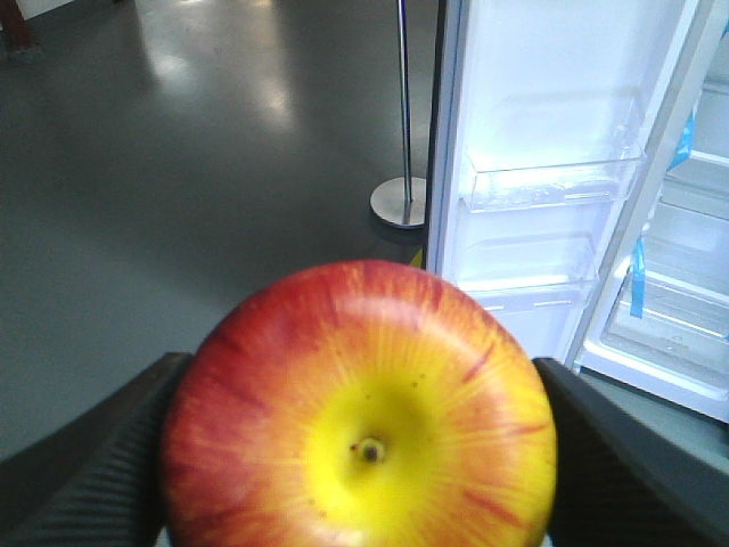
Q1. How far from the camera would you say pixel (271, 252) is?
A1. Roughly 185.1 cm.

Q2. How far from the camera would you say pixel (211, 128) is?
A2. Roughly 245.0 cm.

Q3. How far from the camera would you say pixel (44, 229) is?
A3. Roughly 199.2 cm.

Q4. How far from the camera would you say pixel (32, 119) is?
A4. Roughly 255.7 cm.

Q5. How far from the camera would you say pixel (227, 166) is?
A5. Roughly 222.9 cm.

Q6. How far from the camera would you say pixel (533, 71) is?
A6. Roughly 82.5 cm.

